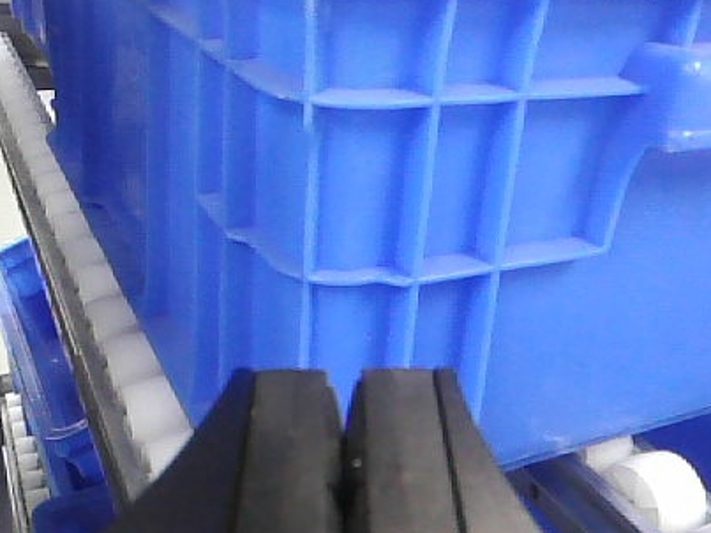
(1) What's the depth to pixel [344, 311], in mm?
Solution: 240 millimetres
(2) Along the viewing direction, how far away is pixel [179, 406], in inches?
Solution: 12.7 inches
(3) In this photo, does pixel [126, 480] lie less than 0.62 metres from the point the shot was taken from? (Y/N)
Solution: Y
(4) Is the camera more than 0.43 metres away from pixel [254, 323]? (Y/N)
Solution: N
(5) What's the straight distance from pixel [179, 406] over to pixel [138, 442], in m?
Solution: 0.020 metres
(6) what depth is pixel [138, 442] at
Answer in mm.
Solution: 310 millimetres
